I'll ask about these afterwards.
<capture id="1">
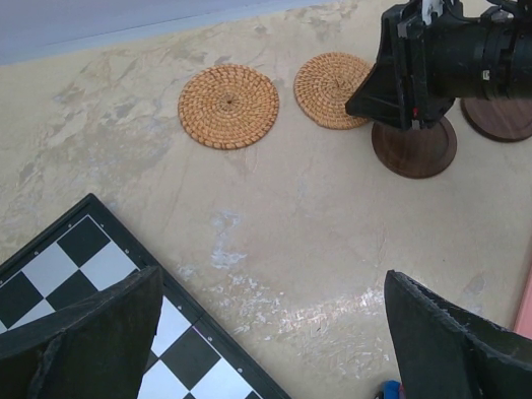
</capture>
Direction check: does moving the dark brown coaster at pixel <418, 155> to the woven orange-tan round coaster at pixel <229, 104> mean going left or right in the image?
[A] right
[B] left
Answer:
[B]
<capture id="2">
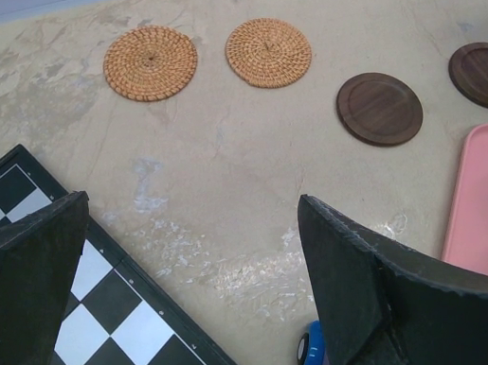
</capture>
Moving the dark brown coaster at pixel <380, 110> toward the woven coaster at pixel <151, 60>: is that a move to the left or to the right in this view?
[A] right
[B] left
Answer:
[B]
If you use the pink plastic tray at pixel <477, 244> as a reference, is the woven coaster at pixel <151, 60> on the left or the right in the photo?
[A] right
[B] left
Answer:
[B]
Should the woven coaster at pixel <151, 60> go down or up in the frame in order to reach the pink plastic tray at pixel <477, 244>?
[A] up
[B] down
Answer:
[B]
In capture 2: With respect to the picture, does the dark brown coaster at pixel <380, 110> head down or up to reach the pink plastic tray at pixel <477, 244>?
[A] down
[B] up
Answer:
[A]
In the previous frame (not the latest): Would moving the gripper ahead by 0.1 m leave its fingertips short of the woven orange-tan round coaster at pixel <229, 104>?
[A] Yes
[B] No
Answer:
[A]
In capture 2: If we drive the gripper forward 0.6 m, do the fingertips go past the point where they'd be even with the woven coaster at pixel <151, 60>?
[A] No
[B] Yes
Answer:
[B]
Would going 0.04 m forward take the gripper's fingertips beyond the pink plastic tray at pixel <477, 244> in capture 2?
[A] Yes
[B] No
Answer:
[B]
